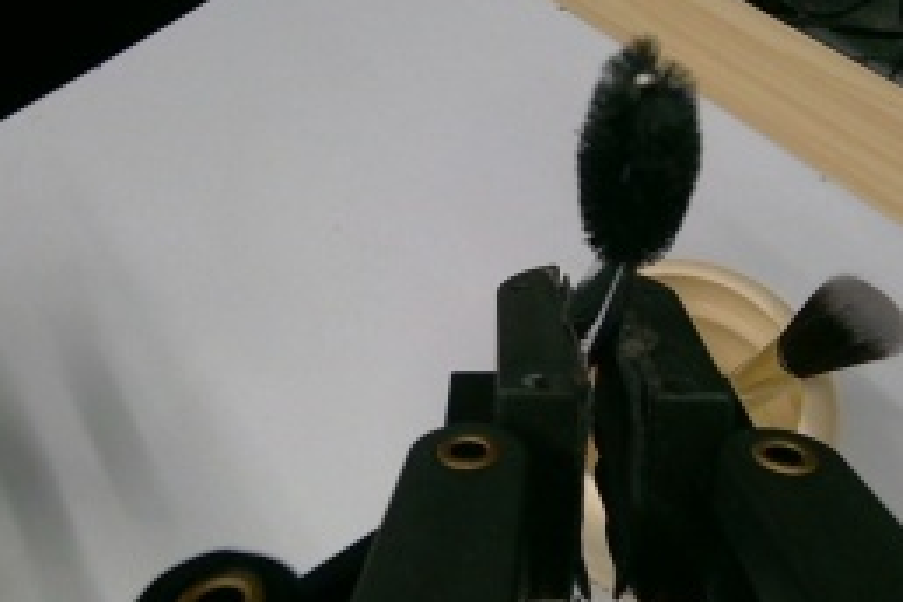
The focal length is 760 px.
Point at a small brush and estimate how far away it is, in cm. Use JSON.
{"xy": [845, 334], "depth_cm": 19.4}
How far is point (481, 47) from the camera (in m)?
0.466
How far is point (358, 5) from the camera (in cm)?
50.8
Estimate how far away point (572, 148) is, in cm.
41.0
